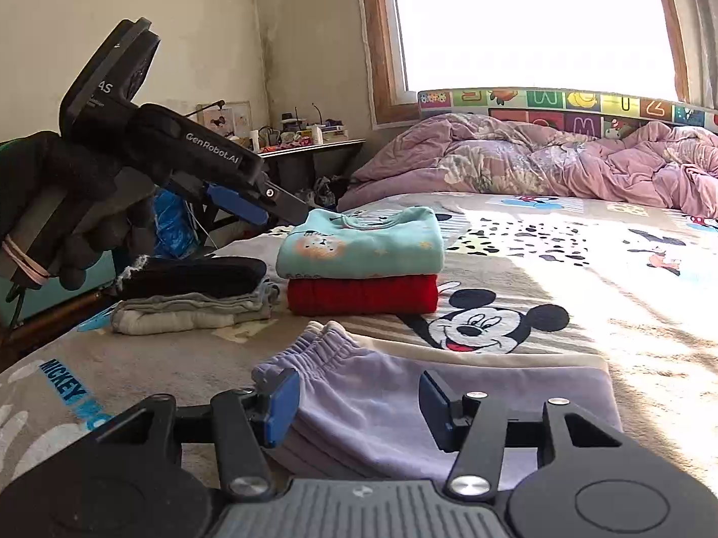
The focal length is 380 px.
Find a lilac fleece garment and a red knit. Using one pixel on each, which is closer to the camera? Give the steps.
Lilac fleece garment: pixel (360, 424), depth ≈ 25.8 cm
Red knit: pixel (407, 294), depth ≈ 46.3 cm
Comparison: 25.8 < 46.3
Answer: lilac fleece garment
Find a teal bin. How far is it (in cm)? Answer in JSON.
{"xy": [51, 294], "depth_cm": 84.7}
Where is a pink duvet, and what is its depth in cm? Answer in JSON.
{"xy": [446, 139], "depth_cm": 145.9}
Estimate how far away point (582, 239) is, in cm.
69.8
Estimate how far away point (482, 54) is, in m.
1.487
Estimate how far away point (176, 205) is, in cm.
121.2
